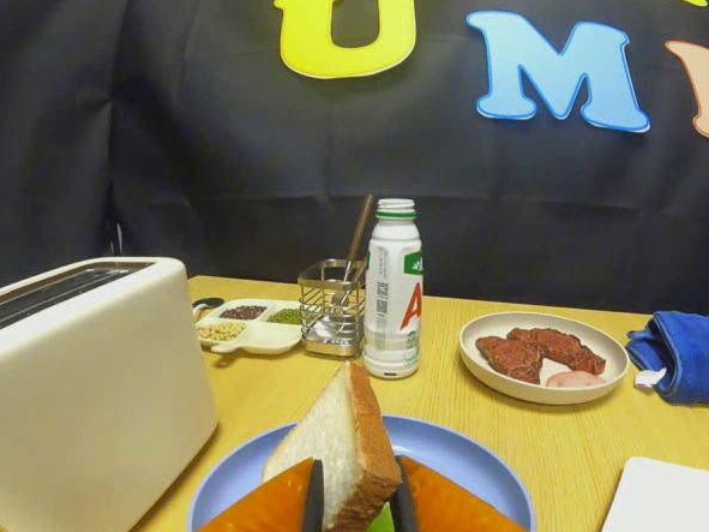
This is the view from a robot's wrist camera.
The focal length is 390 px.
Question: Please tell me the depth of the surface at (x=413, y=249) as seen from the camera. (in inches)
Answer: 14.0 inches

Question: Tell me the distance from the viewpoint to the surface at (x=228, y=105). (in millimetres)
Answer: 684 millimetres

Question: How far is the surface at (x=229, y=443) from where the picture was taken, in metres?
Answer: 0.265 metres

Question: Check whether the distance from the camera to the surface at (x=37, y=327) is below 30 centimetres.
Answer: Yep

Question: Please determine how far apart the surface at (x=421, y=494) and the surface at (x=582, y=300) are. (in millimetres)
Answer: 668 millimetres

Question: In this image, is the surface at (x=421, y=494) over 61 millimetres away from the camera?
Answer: Yep

